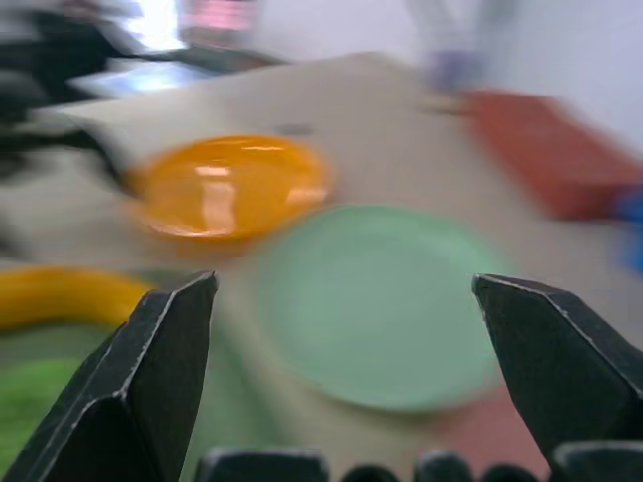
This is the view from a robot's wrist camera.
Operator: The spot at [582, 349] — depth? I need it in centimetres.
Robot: 6.6 centimetres
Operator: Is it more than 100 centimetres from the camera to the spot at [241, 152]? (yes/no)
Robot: No
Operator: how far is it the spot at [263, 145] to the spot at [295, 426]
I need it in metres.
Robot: 0.321 metres
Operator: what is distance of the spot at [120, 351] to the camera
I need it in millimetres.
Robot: 63 millimetres
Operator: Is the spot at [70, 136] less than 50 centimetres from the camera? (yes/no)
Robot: Yes
